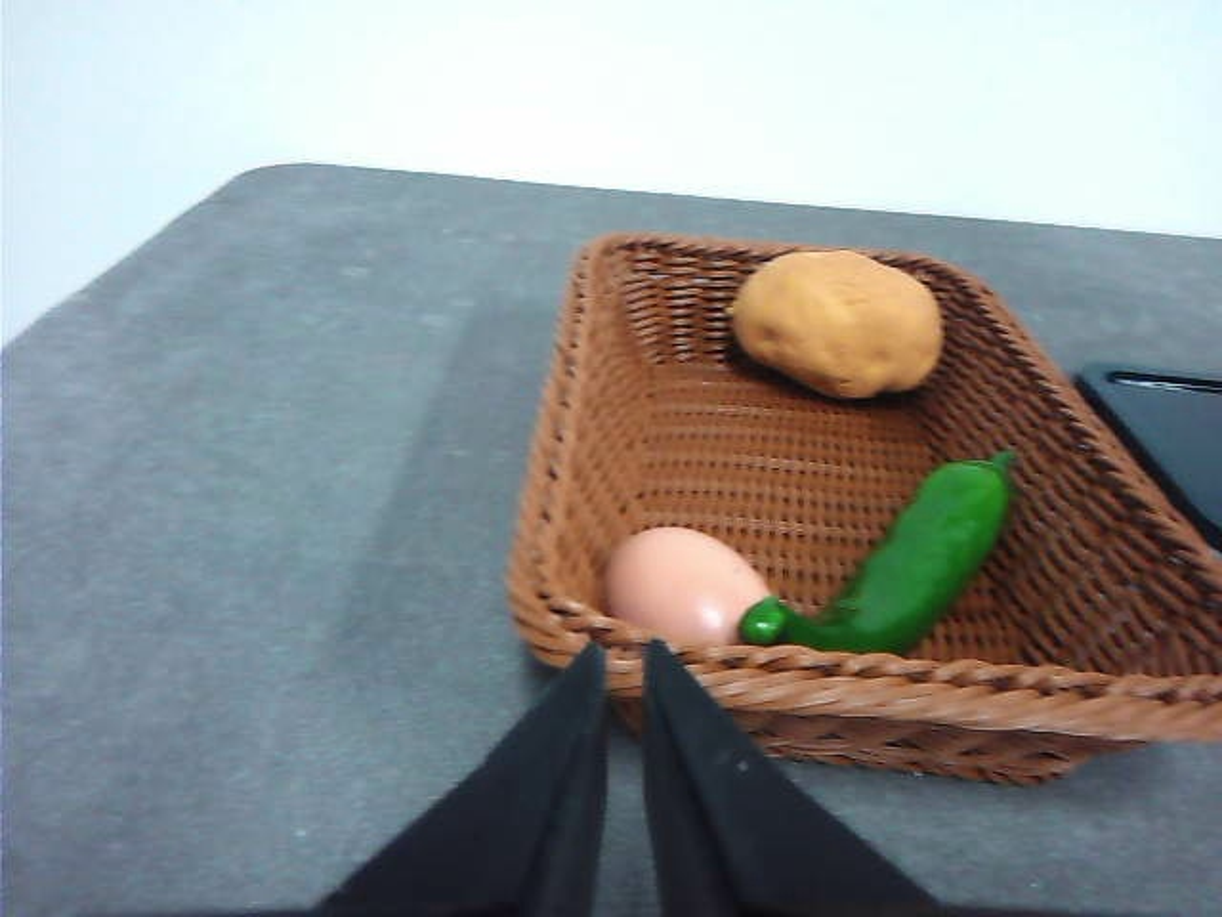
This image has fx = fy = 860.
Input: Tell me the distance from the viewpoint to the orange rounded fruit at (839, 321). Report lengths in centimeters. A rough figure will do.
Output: 37 cm
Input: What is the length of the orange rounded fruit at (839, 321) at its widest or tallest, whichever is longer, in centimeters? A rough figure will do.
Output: 9 cm
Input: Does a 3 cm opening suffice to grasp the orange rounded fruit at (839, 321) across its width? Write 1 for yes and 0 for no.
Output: 0
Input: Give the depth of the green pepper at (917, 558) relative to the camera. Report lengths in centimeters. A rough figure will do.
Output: 28 cm
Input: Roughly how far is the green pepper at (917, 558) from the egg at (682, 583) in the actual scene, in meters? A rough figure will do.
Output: 0.08 m
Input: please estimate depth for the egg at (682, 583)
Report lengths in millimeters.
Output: 245 mm
